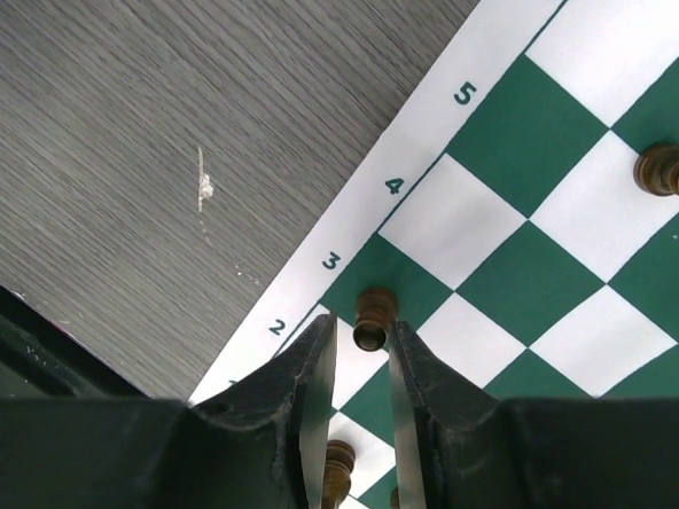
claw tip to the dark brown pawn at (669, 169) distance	10 cm.
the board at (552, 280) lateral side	Right.
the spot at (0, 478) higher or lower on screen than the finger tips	Lower.
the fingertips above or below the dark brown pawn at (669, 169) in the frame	Below.
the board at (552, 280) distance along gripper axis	2 cm.
